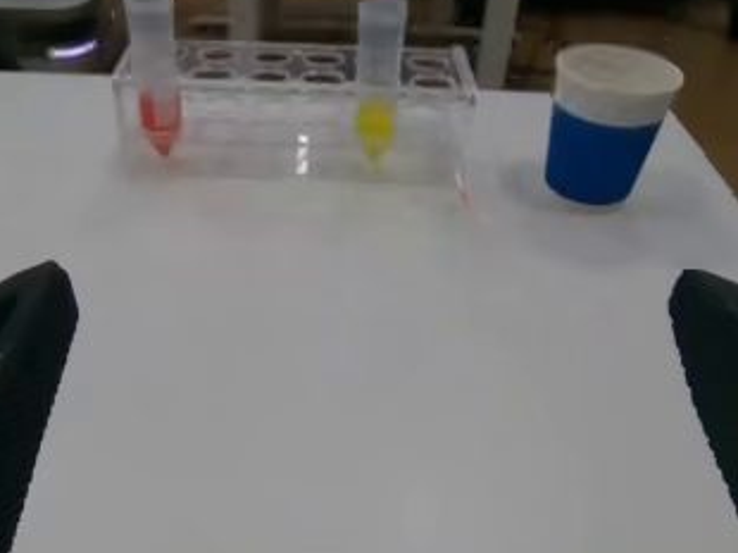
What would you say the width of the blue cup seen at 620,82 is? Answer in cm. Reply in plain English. Approximately 6.4 centimetres.
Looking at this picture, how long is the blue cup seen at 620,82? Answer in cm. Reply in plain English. I'd put the blue cup seen at 620,82 at 10.4 centimetres.
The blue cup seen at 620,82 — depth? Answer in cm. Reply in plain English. That's 50.9 centimetres.
